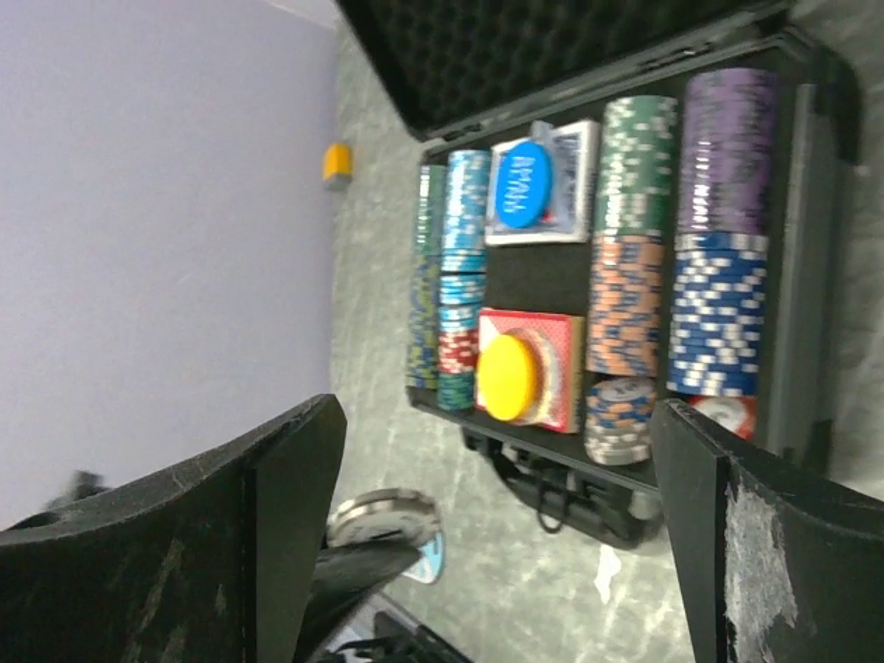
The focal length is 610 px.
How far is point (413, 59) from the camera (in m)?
0.455
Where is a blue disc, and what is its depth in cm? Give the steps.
Pixel: (524, 171)
Opposite edges: (518, 227), (529, 142)
Size in pixels = sqrt((529 - 518)**2 + (227 - 142)**2) = 86 px
Real size ~ 4.8 cm
Distance = focal length * real size / size in pixels = 610 * 4.8 / 86 = 34.0 cm
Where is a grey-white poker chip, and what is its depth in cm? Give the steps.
Pixel: (392, 515)
Opposite edges: (383, 539), (384, 489)
Size in pixels = sqrt((384 - 383)**2 + (539 - 489)**2) = 50 px
Real size ~ 1.9 cm
Distance = focal length * real size / size in pixels = 610 * 1.9 / 50 = 23.2 cm
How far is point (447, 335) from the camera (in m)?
0.424
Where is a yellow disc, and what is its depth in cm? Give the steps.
Pixel: (507, 370)
Opposite edges: (507, 334), (507, 421)
Size in pixels = 421 - 334 = 87 px
Real size ~ 5.0 cm
Distance = focal length * real size / size in pixels = 610 * 5.0 / 87 = 35.1 cm
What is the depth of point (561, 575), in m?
0.425
